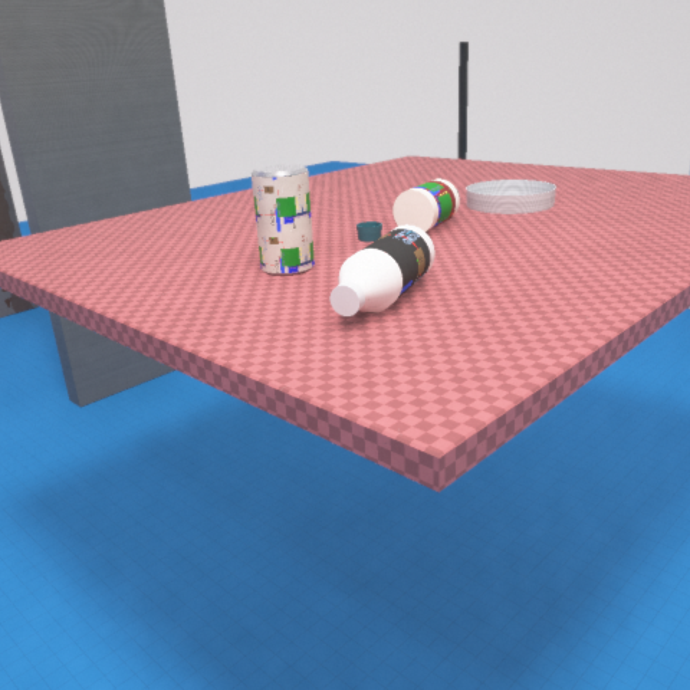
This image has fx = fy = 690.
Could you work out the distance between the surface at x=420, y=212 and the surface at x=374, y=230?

7.1 cm

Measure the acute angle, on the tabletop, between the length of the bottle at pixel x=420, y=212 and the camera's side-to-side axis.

58 degrees

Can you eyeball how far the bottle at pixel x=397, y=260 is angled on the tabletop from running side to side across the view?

65 degrees

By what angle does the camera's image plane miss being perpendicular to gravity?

67 degrees

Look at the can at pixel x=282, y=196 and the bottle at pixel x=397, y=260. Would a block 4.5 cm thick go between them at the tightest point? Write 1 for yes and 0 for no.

1

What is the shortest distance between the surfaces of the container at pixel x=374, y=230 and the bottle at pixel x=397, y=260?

16.2 cm

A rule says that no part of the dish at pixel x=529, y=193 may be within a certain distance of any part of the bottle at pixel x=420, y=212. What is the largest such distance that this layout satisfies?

4.6 cm

